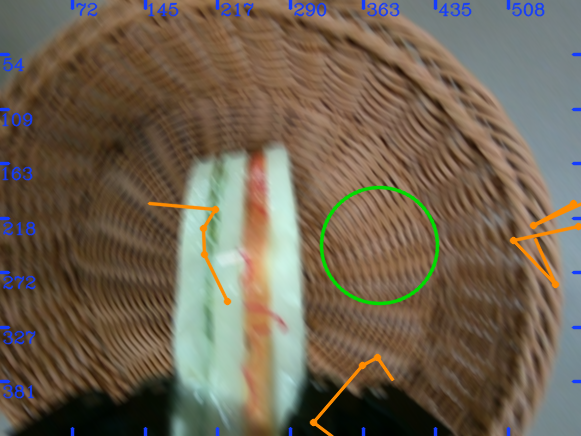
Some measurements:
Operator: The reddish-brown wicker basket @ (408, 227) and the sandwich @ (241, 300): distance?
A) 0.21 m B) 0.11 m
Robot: B
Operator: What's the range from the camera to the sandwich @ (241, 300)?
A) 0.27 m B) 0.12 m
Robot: B
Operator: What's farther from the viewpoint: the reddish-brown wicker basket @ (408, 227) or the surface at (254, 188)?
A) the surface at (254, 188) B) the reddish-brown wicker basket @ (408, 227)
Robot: B
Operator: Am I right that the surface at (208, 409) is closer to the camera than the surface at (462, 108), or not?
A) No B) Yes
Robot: B
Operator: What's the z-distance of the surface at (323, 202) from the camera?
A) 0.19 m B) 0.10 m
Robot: A
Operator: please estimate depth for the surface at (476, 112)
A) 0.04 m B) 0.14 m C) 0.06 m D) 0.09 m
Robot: B
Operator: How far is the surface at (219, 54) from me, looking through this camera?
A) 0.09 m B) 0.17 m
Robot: B
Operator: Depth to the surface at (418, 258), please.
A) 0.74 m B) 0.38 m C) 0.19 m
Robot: C
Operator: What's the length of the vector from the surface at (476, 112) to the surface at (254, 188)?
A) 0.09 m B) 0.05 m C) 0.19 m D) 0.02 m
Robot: A
